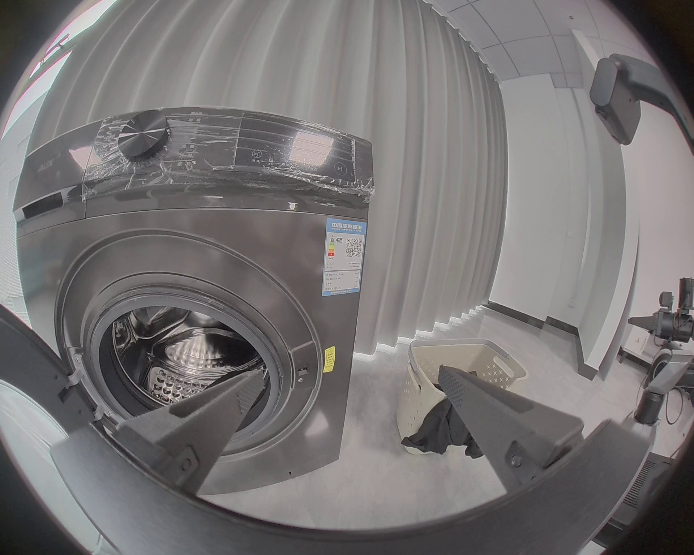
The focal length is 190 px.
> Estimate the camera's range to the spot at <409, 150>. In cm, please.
79.6 cm
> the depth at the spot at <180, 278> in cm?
17.6 cm
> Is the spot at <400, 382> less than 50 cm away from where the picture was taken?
no
